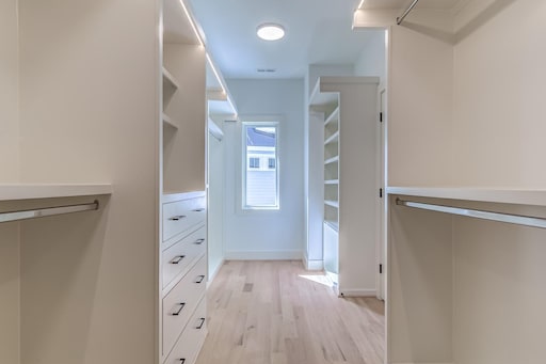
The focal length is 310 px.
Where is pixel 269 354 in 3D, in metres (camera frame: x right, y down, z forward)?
(-0.02, 1.12, 1.98)

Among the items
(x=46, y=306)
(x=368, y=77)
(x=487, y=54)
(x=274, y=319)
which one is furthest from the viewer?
(x=368, y=77)

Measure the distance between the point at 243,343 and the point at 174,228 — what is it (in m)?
1.11

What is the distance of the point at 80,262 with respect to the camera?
127cm

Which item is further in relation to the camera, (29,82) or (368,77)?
(368,77)

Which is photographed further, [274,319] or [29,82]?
[274,319]

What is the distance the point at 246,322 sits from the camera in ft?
8.07

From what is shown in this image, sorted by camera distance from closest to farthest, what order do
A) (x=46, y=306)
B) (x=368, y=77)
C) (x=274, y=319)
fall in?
(x=46, y=306) < (x=274, y=319) < (x=368, y=77)

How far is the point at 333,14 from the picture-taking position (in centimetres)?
284

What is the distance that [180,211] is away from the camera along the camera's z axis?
1.63m

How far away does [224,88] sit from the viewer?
3.10 meters

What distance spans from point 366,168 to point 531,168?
6.00 feet

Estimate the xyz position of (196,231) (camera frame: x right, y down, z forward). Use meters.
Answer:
(-0.49, 0.32, 1.99)

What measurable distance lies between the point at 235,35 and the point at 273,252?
290 centimetres

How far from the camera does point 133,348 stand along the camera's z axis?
4.15ft

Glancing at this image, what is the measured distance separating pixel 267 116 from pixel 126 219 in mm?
3472

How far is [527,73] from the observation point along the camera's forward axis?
1.26m

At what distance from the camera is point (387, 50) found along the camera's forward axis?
1758 millimetres

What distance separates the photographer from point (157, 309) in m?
1.28

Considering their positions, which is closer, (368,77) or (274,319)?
(274,319)

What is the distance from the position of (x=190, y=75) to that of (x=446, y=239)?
6.14ft

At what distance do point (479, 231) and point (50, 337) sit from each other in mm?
2006

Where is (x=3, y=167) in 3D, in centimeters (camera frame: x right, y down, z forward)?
(-106, -6, 121)
